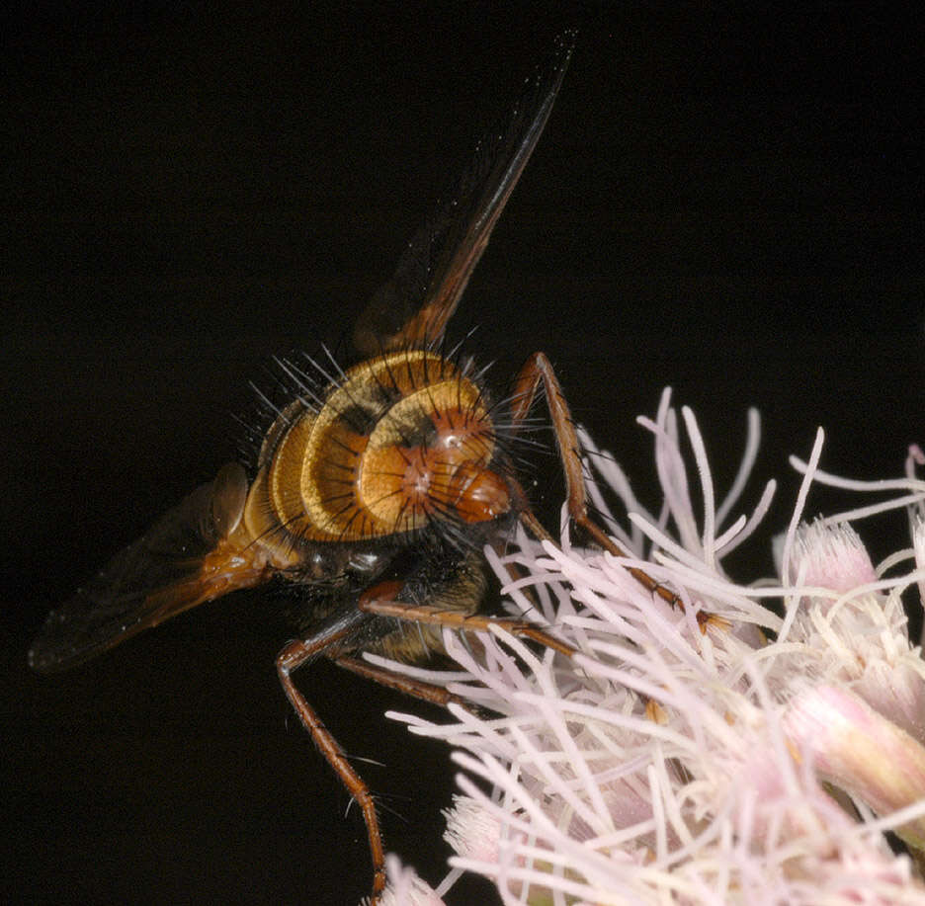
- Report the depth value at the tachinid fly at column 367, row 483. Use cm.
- Its depth is about 5.6 cm.
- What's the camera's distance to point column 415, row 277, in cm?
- 6.4 cm from the camera.
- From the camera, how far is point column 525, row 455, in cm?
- 5.9 cm.
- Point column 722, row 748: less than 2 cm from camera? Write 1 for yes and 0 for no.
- 0
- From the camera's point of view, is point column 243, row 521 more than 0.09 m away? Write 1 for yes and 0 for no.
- 0
